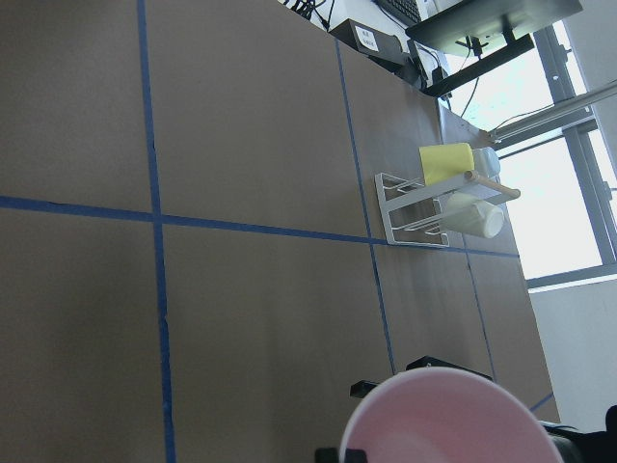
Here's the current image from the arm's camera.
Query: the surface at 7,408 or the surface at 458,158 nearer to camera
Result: the surface at 7,408
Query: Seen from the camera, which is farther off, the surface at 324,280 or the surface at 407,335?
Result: the surface at 407,335
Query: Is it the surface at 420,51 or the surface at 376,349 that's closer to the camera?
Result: the surface at 376,349
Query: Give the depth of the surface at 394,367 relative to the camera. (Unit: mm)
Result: approx. 716 mm
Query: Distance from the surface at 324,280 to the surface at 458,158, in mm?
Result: approx. 317 mm
